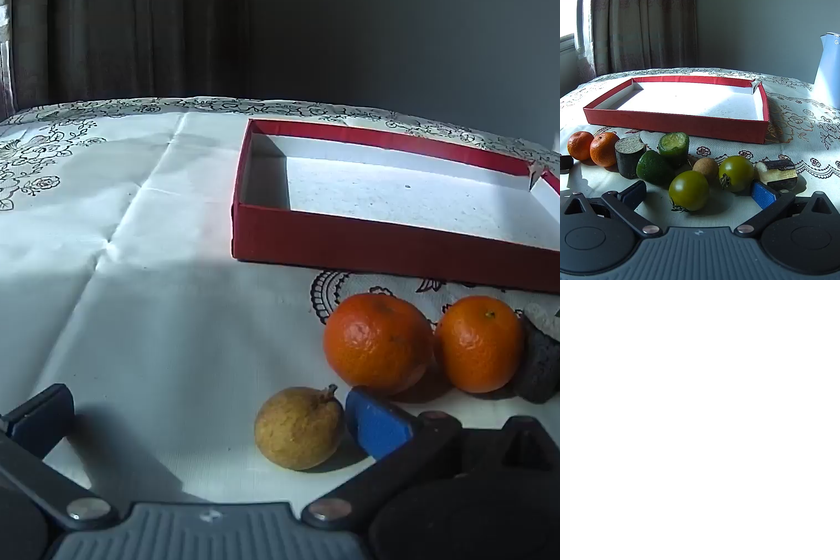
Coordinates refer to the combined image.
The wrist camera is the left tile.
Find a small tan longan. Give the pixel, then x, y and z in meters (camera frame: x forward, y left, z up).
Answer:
[299,427], at (0.122, -0.007, -0.045)

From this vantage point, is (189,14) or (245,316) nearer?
(245,316)

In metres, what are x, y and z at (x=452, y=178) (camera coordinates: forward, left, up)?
(0.375, -0.173, 0.099)

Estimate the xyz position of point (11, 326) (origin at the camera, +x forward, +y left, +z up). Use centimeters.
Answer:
(16.6, 12.8, -2.2)

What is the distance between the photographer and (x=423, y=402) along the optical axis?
163 millimetres

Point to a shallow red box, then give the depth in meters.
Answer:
[416,256], 0.226 meters

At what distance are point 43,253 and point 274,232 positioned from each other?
0.137 m

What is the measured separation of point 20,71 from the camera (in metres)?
0.510

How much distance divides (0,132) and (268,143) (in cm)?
35.8

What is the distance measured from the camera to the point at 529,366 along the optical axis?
6.43 inches

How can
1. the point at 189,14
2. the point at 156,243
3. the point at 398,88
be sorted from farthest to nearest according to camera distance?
the point at 398,88 > the point at 189,14 > the point at 156,243

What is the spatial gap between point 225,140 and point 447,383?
12.71 inches

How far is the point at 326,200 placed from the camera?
0.300 meters

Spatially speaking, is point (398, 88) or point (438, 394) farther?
point (398, 88)

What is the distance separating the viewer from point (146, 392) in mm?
151

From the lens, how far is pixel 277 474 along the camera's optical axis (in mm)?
130

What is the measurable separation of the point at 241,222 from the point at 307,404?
11.5 centimetres

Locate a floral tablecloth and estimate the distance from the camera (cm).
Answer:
(28, 272), 20.1 cm

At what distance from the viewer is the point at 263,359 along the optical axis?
0.569 feet

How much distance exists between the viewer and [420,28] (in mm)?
999

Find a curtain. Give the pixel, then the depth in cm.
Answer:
(111, 23), 63.8 cm
